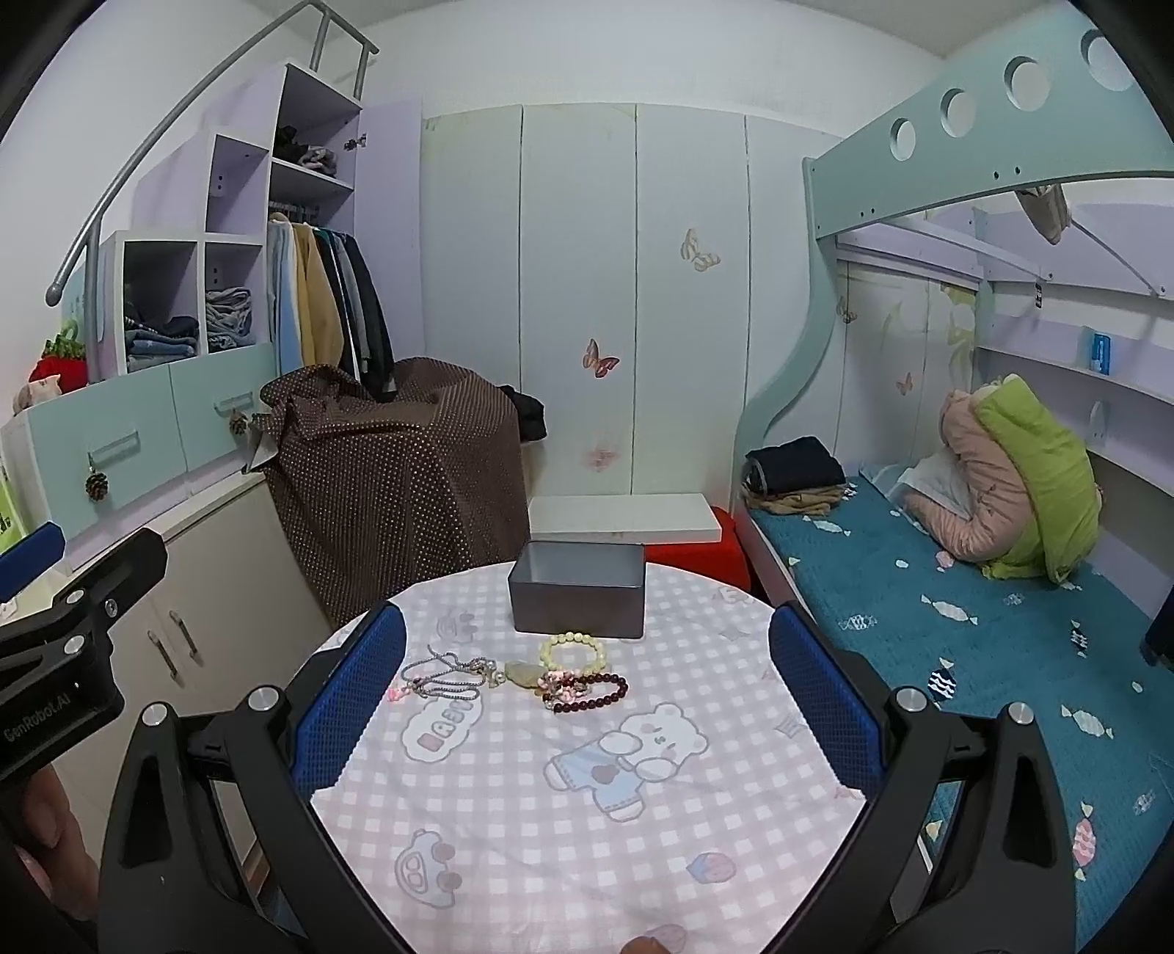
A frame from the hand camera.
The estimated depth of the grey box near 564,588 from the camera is 45.4 cm.
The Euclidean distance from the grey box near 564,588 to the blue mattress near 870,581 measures 91.5 cm.
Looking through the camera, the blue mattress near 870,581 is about 96.6 cm away.
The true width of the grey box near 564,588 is 14.2 cm.
